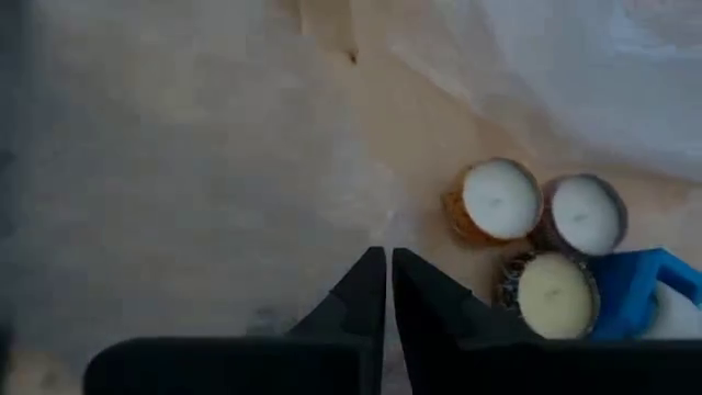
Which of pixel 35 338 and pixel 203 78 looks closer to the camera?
pixel 35 338

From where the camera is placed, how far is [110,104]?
26.8cm

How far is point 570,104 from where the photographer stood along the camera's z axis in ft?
0.963

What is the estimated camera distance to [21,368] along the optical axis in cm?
21.9

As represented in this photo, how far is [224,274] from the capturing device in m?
0.246

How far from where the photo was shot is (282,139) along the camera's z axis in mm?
276

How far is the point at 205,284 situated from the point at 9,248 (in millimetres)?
131

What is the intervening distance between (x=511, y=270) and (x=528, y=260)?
0.013 meters

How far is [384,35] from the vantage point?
30.9 cm

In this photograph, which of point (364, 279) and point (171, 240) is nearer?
point (364, 279)

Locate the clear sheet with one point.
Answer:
(330, 235)

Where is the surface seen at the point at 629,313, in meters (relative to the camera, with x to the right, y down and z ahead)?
(0.173, 0.072, 0.221)

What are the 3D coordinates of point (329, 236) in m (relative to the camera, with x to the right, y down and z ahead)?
(-0.017, 0.027, 0.261)

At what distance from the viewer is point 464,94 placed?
302mm

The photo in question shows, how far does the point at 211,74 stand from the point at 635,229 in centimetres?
36.7

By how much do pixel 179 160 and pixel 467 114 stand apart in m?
0.232

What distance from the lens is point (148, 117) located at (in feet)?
0.880

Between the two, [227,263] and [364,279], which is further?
[227,263]
